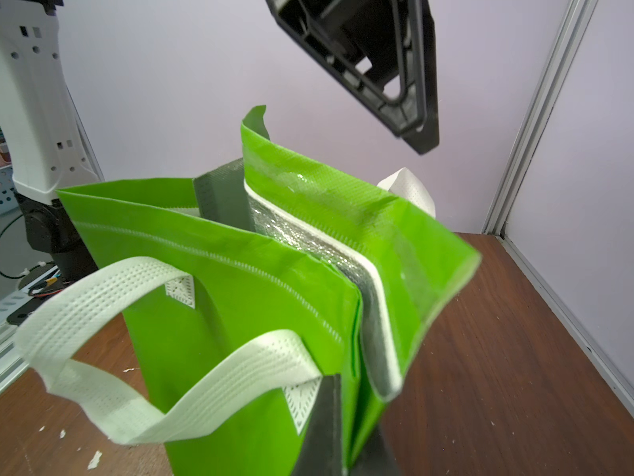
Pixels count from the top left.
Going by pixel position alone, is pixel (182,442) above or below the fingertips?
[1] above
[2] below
2
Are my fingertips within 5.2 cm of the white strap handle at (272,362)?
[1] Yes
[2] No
1
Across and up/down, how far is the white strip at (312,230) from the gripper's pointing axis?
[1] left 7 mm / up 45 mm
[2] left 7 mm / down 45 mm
1
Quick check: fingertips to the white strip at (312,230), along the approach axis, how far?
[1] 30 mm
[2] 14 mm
1
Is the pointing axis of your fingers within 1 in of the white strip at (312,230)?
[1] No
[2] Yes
1
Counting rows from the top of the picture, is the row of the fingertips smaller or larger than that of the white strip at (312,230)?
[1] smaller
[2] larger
2
